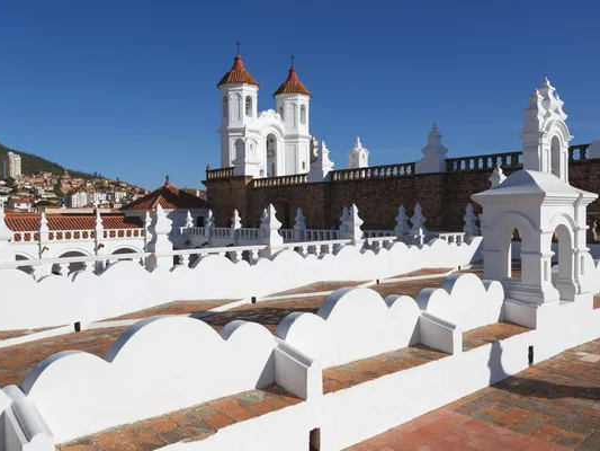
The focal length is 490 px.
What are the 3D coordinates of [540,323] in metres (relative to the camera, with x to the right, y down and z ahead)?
(3.01, 1.22, 6.13)

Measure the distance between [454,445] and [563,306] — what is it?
3.62 meters

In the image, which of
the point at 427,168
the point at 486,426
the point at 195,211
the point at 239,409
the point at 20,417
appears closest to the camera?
the point at 20,417

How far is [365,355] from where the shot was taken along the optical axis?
479 centimetres

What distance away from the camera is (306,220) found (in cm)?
2701

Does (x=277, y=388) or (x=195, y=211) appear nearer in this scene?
(x=277, y=388)

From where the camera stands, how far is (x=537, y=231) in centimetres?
628

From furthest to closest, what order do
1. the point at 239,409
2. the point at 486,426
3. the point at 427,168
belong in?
the point at 427,168 → the point at 486,426 → the point at 239,409

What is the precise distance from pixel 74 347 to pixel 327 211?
20.3 meters

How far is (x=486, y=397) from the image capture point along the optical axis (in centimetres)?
498

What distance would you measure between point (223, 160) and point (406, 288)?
26441mm

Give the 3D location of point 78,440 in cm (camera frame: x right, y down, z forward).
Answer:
(-139, 135, 313)

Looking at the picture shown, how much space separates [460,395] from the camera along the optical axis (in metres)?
4.95

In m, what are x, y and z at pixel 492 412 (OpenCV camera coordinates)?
(1.78, 1.73, 4.55)

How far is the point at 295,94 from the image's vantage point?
35.0 metres

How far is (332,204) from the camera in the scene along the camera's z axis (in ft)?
83.2

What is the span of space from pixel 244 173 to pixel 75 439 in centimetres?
2796

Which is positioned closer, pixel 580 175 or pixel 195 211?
pixel 580 175

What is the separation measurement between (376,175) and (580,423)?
19264 mm

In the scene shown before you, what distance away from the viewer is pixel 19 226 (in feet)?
83.3

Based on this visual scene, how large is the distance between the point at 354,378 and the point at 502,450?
1256 millimetres

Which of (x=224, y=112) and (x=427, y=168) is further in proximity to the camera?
(x=224, y=112)

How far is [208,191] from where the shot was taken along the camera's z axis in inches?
1331
